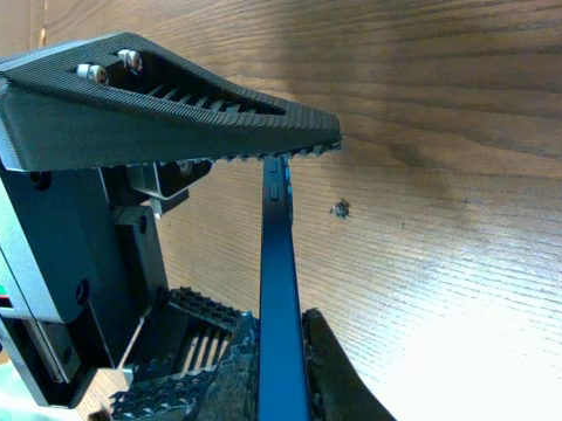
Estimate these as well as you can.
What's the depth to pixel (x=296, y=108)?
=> 4.1 inches.
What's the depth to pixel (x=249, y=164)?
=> 12.9 inches.
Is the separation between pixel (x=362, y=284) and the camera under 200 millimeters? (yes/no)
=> No.
